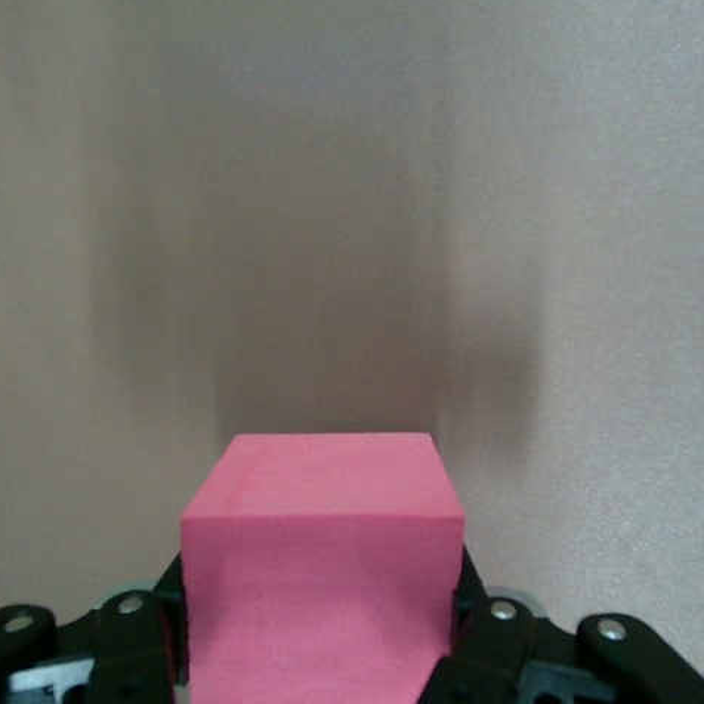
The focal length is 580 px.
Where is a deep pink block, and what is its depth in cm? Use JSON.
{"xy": [323, 540], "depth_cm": 11.6}
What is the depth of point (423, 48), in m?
0.16
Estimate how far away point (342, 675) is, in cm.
12.0
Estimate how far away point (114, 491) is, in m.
0.21
